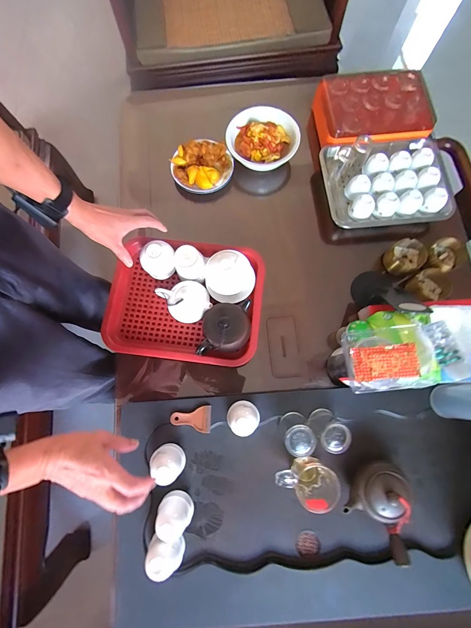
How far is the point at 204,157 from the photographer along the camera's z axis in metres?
0.670

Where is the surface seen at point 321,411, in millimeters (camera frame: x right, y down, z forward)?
(165, 188, 525)

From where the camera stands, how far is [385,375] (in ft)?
1.425

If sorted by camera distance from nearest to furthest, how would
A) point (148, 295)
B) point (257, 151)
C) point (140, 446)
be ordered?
1. point (140, 446)
2. point (148, 295)
3. point (257, 151)

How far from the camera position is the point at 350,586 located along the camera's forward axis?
45.1cm

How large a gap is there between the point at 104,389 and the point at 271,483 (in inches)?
19.48

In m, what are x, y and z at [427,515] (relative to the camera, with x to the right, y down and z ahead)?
(0.342, 0.359, 0.486)

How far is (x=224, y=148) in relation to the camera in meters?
0.681

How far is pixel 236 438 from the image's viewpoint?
1.713ft

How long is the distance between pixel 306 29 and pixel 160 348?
1148mm

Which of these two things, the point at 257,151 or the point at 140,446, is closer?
the point at 140,446

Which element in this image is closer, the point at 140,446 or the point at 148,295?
the point at 140,446

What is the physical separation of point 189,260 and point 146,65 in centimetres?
87.7

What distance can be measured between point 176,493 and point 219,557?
129mm

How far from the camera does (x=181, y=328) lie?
601 mm

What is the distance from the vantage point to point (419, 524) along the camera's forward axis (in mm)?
480

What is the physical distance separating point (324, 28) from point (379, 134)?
57.7 centimetres

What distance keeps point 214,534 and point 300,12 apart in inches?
57.32

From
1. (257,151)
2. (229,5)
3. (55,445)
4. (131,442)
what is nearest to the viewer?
(55,445)

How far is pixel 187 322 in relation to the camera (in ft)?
1.918

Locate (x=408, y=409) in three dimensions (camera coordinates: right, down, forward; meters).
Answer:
(0.336, 0.186, 0.531)

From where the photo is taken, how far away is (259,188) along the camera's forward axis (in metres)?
0.761
